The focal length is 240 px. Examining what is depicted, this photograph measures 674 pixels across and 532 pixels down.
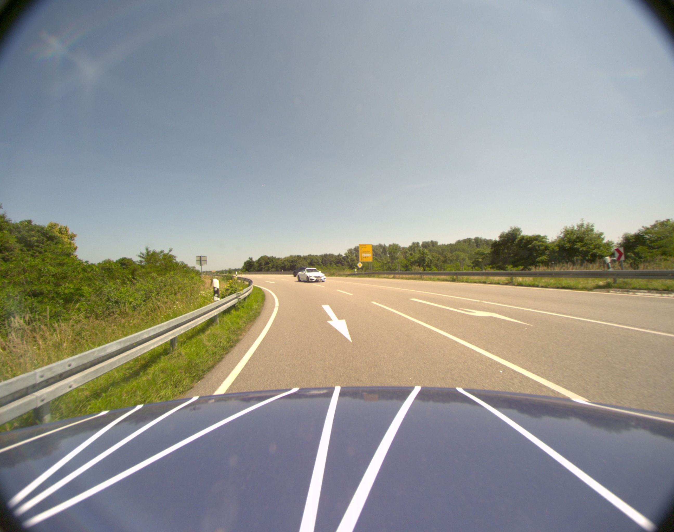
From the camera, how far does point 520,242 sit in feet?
95.1

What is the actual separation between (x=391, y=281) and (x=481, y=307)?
13891 mm

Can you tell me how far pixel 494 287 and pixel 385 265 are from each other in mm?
32813

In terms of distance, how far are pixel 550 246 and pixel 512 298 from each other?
24303 millimetres

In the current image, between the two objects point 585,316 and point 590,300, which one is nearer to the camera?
point 585,316

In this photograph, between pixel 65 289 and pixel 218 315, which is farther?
pixel 65 289

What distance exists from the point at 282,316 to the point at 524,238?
105 feet

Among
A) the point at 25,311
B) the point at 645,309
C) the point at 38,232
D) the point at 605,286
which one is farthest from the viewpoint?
the point at 38,232

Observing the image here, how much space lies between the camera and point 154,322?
268 inches

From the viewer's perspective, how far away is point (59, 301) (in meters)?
6.86

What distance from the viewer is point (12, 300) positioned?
207 inches

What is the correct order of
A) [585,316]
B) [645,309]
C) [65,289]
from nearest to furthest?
1. [585,316]
2. [645,309]
3. [65,289]

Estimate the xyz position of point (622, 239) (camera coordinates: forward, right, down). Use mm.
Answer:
(22511, 27020, -2740)

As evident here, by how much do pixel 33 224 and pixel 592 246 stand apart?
59.5 metres

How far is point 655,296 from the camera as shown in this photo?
7813 mm

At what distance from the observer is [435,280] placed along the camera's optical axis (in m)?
18.1

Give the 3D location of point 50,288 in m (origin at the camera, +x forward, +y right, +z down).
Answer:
(6.49, -7.89, 0.53)

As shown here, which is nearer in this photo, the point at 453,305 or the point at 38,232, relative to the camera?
the point at 453,305

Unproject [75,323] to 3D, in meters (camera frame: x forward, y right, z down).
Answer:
(6.24, -6.94, 1.44)

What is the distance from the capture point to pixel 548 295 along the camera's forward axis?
9688mm

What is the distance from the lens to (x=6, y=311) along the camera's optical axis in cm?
511

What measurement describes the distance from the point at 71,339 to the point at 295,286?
619 inches

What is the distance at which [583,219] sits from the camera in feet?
85.4
